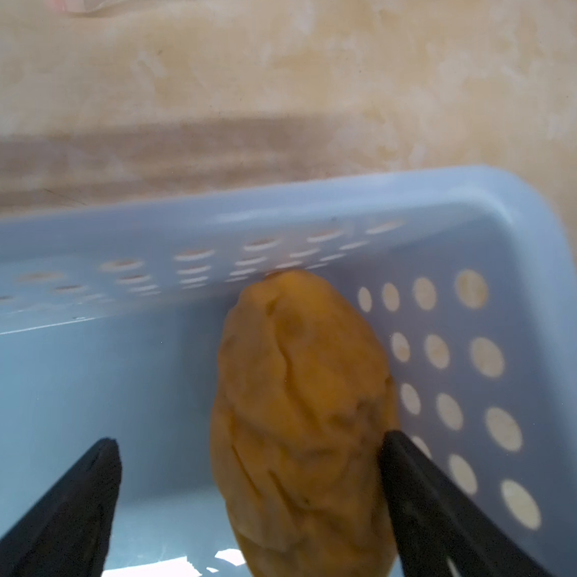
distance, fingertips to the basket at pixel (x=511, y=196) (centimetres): 9
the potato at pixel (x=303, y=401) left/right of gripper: right
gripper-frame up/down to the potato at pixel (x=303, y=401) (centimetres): 2 up
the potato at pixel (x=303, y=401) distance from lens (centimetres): 9
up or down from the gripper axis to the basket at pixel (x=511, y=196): up
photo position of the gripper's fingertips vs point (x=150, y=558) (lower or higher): higher
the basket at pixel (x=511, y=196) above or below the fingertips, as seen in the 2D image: above
